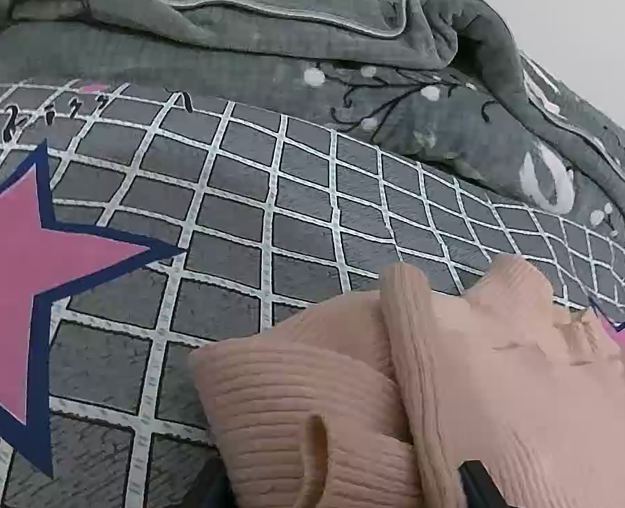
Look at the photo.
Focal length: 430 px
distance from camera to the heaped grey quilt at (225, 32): 33.0cm.
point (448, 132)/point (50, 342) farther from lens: Point (448, 132).
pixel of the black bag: Can't see any black bag.
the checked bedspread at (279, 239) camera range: 23.1cm.
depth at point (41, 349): 12.3cm.
